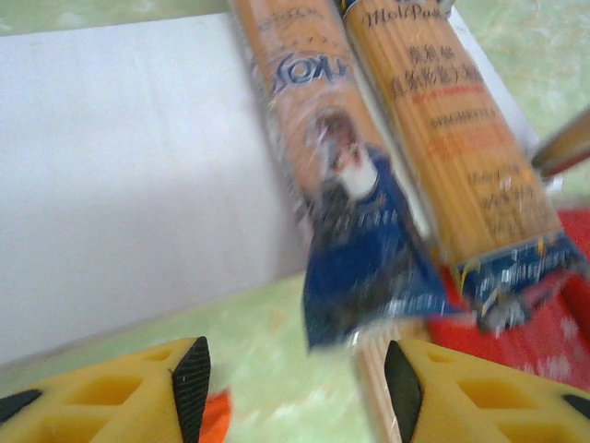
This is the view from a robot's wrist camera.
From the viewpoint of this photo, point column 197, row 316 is 24 cm away.
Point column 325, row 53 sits 22 cm from the camera.
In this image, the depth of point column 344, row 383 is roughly 24 cm.
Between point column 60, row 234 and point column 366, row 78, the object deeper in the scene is point column 366, row 78.
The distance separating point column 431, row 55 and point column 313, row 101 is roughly 9 cm.
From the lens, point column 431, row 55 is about 24 cm away.
